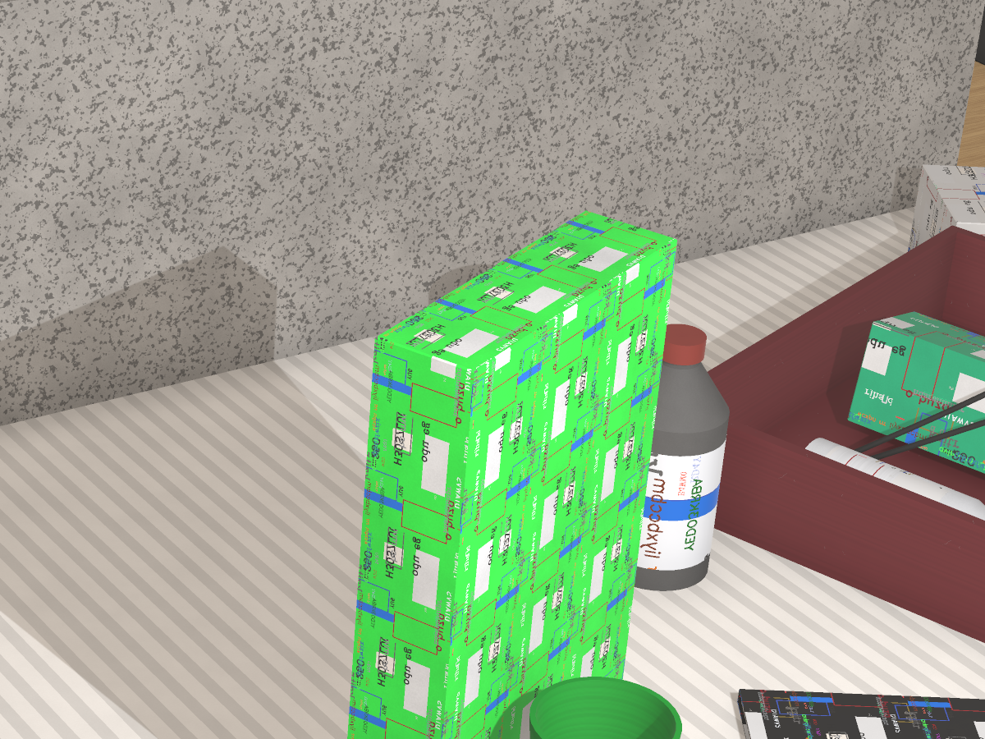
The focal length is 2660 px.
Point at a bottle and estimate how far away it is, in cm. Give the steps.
Pixel: (682, 467)
Edge pixels: (670, 591), (702, 331)
Size in the image = √((702 - 670)² + (591 - 331)²) = 262 px
Real size ≈ 16.5 cm
Depth = focal length · real size / size in the image = 2660 · 16.5 / 262 = 167.5 cm
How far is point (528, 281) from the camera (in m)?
1.282
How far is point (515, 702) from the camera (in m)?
1.344
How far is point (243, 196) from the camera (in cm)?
179.6
